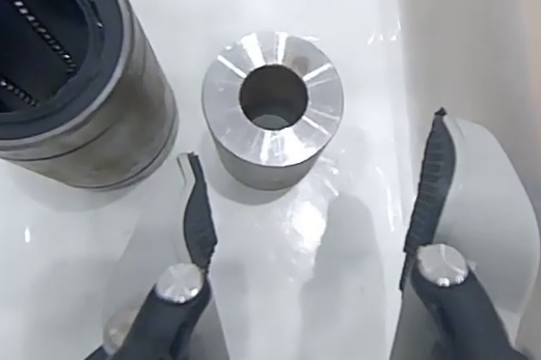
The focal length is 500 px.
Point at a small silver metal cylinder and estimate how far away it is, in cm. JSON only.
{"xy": [273, 98], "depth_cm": 14.5}
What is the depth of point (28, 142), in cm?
10.7
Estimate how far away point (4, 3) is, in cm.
12.6
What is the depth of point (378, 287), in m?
0.180
